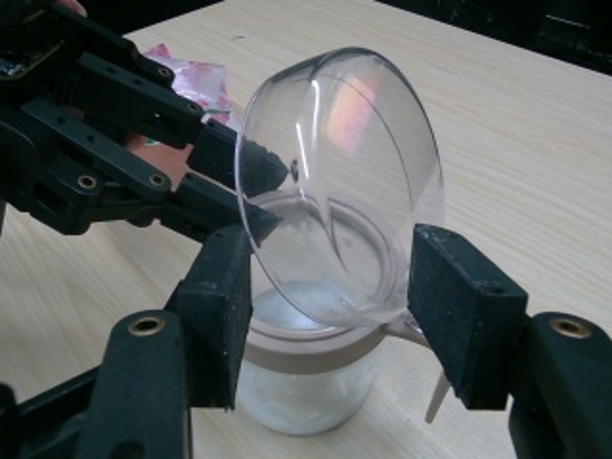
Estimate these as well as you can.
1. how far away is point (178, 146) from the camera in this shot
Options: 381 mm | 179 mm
179 mm
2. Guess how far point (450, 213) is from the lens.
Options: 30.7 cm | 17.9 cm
30.7 cm
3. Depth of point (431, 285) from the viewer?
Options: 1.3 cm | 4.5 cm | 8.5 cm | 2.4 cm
8.5 cm
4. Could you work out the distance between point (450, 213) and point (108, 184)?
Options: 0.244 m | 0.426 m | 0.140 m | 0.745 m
0.244 m
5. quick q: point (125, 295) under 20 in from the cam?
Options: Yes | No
Yes
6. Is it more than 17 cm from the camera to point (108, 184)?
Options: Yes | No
No
